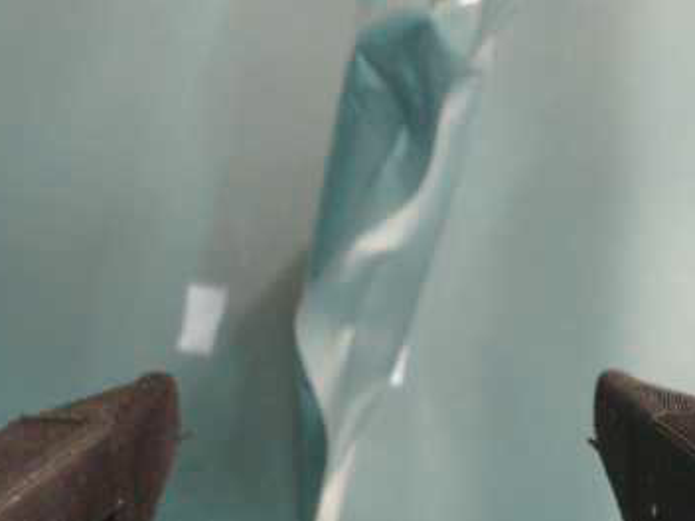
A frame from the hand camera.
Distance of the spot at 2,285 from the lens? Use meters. 0.256 meters.
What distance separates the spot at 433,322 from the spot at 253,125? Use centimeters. 6.1 centimeters.
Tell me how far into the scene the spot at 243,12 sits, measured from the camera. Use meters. 0.297 meters.
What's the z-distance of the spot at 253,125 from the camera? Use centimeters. 28.2 centimeters.
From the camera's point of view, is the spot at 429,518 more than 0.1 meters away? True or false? True.
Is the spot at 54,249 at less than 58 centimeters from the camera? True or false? True.
